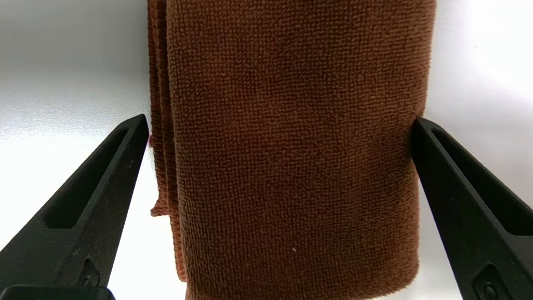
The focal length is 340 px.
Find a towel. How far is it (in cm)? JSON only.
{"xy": [290, 32], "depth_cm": 9.5}
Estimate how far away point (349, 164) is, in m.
0.114
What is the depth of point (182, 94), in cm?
11.0
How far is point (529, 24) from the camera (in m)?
0.143
